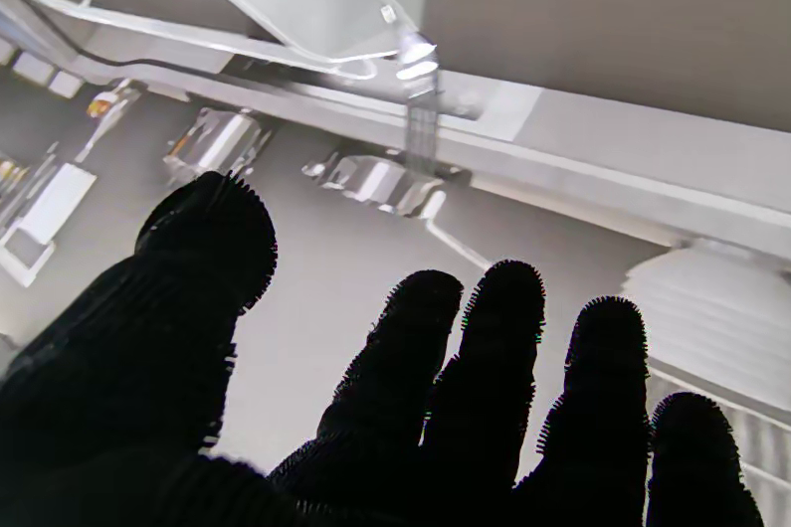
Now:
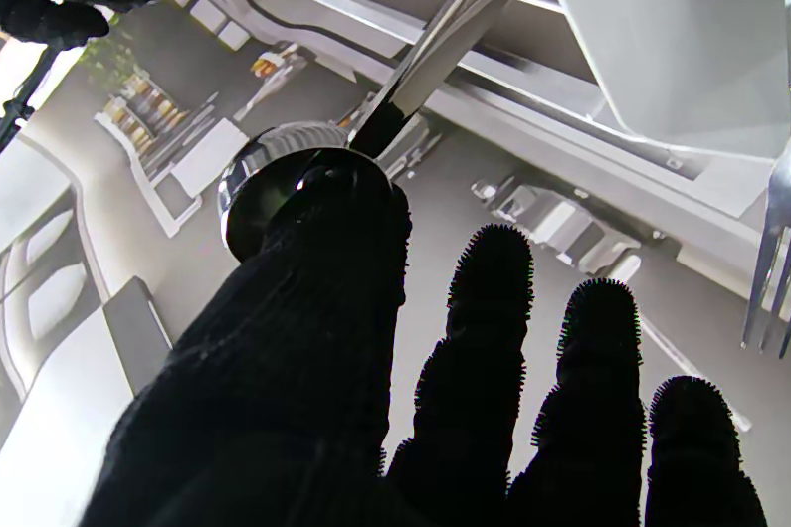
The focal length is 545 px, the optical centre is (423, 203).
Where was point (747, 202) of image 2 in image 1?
[518, 127]
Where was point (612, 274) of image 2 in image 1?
[424, 211]
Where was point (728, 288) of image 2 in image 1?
[511, 197]
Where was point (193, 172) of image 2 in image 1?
[41, 220]
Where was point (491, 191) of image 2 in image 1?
[320, 168]
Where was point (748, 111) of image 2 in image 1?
[375, 23]
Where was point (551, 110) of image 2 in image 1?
[360, 89]
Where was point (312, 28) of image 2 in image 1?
[143, 61]
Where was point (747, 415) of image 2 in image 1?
hidden
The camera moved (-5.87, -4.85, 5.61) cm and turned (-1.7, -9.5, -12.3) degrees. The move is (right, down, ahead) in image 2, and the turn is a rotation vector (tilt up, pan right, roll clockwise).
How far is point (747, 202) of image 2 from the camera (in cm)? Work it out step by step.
In image 1: (518, 127)
Lens distortion: small
Corrected for the turn = (518, 127) rotated by (1.7, 9.5, 12.3) degrees = (632, 140)
Parallax in x = 632 − 747 = -115 px
Pixels from centre = 632 − 423 = 209 px
Depth = (focal length × move right − pixels from centre × move ahead) / parallax = (545 × (-5.87) − 209 × 5.61) / (-115) = (-3199.15 − 1172.49) / (-115) = -4371.64 / (-115) = 38.0 cm
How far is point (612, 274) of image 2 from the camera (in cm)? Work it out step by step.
In image 1: (424, 211)
Lens distortion: small
Corrected for the turn = (424, 211) rotated by (1.7, 9.5, 12.3) degrees = (515, 205)
Parallax in x = 515 − 612 = -97 px
Pixels from centre = 515 − 423 = 92 px
Depth = (focal length × move right − pixels from centre × move ahead) / parallax = (545 × (-5.87) − 92 × 5.61) / (-97) = (-3199.15 − 516.12) / (-97) = -3715.27 / (-97) = 38.3 cm
